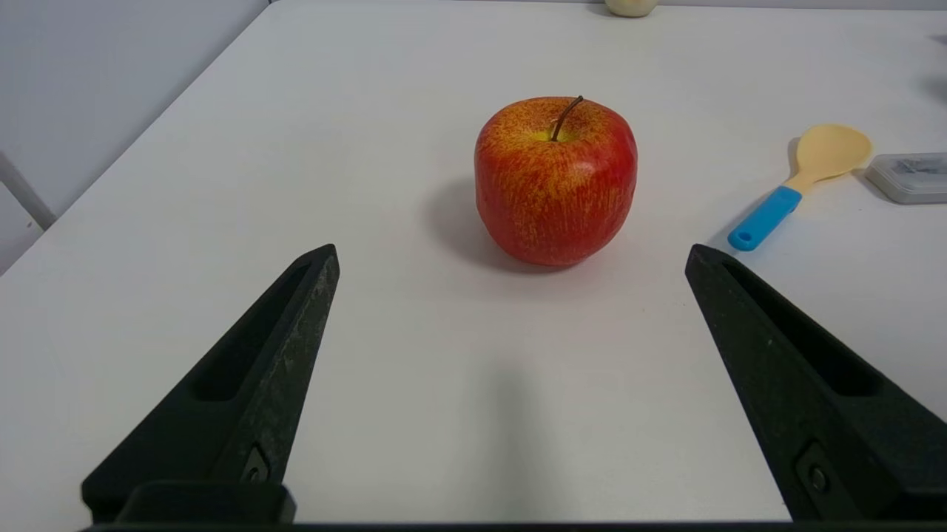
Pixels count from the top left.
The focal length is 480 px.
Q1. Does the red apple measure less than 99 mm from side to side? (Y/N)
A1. Y

